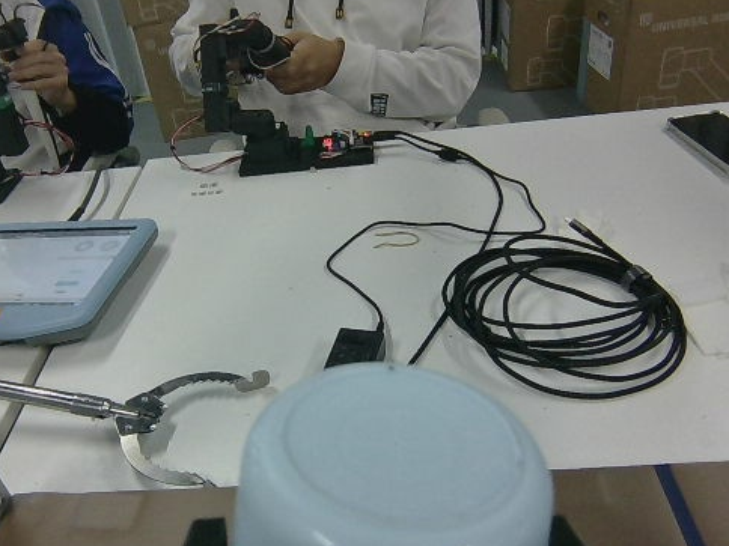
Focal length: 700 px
Now find how far point [408, 483] is from point [410, 84].
A. 120.4 cm B. 49.7 cm C. 77.4 cm D. 31.9 cm
A
How far does the camera sit from point [309, 465]?
A. 12.0 cm B. 6.3 cm C. 22.9 cm
A
what depth is point [167, 178] at
A. 103.3 cm B. 71.0 cm
A
Point [410, 84] is how far from the camera?
A. 198.4 cm B. 126.1 cm
B
Which one is less deep in the scene, point [279, 286] or point [464, 44]?
A. point [464, 44] B. point [279, 286]
B
Depth estimate for point [408, 483], please.
A. 20.1 cm B. 34.4 cm C. 6.9 cm D. 11.7 cm
D
please estimate depth for point [677, 300]
A. 38.2 cm B. 131.8 cm C. 244.9 cm D. 70.9 cm
D
Can you measure point [464, 44] to point [167, 178]?
A. 38.6 cm B. 62.3 cm C. 100.8 cm
B
